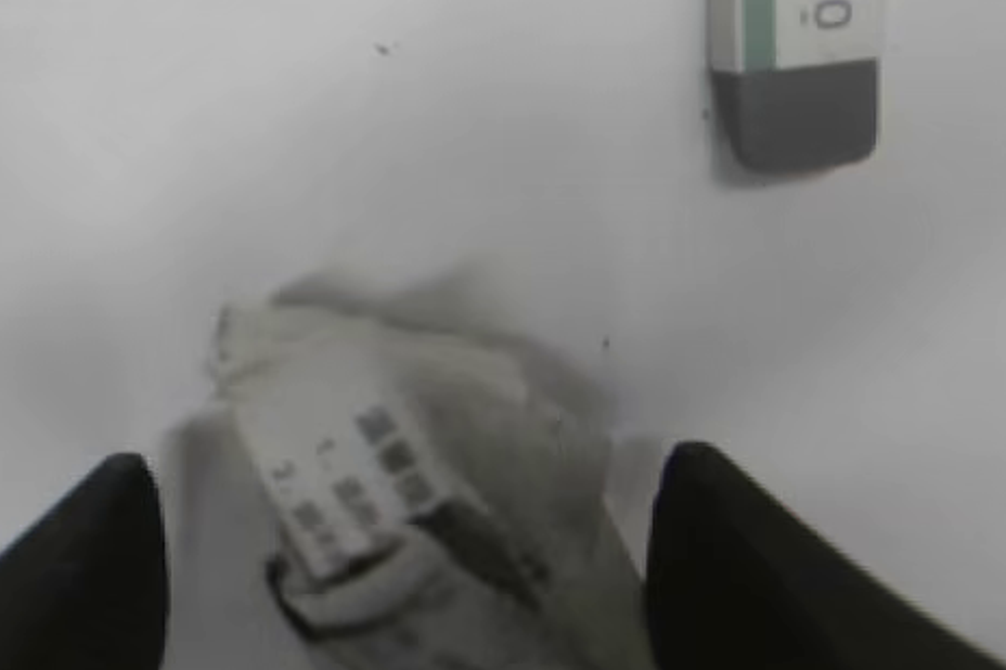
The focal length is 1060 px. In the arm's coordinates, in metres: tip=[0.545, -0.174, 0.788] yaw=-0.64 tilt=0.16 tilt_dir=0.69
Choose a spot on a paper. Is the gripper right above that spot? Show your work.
Paper: pixel (430, 580)
Spot straight below the gripper: (412, 534)
Offset right in the image ≈ 0.001 m
Offset up in the image ≈ 0.002 m
Image right, in the arm's axes = (cos(yaw), sin(yaw)) = (cos(-0.64), sin(-0.64)) = (0.802, -0.597)
Image up, in the arm's axes = (-sin(yaw), cos(yaw)) = (0.597, 0.802)
Move = offset right · image right + offset up · image up = 0.001 · (0.802, -0.597) + 0.002 · (0.597, 0.802) = (0.002, 0.001) m
Target = tip + move = (0.545, -0.174) + (0.002, 0.001) = (0.547, -0.173) m
Length of the move = √(0.002² + 0.001²) = 0.002 m
Lined up (within 0.02 m)? 0.002 < 0.02, so yes
